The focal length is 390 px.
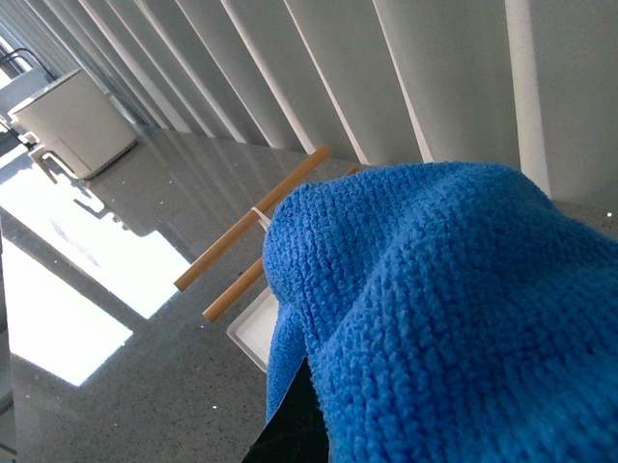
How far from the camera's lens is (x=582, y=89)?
357 mm

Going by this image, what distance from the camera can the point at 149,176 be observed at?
107.3 centimetres

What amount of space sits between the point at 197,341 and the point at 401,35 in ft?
1.506

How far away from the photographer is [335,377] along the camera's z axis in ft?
0.205

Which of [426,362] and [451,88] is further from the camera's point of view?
[451,88]

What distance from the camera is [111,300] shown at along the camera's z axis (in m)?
0.693

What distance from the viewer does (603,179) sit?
0.424 meters

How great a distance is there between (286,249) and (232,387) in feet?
1.321

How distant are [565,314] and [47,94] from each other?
1495mm

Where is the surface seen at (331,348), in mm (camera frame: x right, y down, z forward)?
(4, 19, 64)

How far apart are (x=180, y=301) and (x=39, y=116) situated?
981 mm

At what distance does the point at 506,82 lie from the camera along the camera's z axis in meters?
0.420

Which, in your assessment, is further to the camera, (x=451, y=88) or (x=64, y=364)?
(x=64, y=364)

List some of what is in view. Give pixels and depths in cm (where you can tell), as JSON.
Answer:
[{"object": "white appliance", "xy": [72, 122]}, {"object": "towel", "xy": [444, 318], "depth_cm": 5.9}]

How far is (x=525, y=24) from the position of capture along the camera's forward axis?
1.065 ft

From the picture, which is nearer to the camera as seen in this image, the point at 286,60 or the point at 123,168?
the point at 286,60

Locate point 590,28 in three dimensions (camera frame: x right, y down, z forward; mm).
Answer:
(236, -175, 321)

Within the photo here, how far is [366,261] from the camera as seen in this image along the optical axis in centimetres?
7.0
